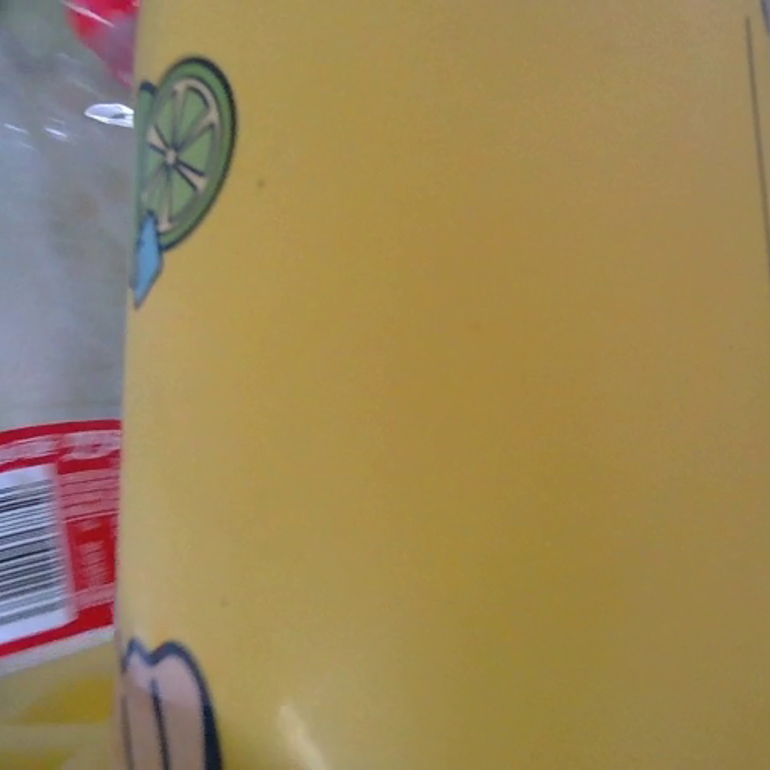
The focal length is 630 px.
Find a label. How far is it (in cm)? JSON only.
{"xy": [31, 490], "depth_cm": 13.0}
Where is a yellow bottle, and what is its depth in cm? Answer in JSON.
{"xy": [466, 504], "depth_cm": 4.7}
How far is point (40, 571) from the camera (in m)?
0.126
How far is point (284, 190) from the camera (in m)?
0.050
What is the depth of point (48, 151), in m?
0.217
